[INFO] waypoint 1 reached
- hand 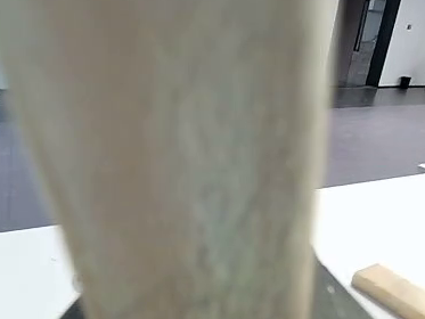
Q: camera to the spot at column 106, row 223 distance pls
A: 4.3 centimeters.
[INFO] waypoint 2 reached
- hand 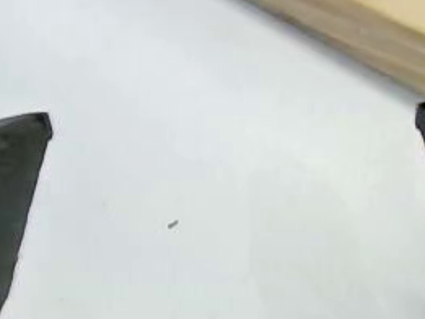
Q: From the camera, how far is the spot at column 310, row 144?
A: 15.4 centimeters.
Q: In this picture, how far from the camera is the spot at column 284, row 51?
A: 17.3 centimeters.
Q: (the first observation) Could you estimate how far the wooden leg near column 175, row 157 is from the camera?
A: 4.2 centimeters.
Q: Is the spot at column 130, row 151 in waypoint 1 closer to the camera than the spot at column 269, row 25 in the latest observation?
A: Yes.
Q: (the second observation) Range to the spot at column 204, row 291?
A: 14.2 centimeters.
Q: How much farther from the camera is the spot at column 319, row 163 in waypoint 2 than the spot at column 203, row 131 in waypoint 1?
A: 10.8 centimeters.
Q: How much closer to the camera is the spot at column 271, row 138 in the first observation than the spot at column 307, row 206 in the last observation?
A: 10.2 centimeters.
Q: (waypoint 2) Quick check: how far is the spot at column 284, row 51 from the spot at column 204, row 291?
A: 8.6 centimeters.
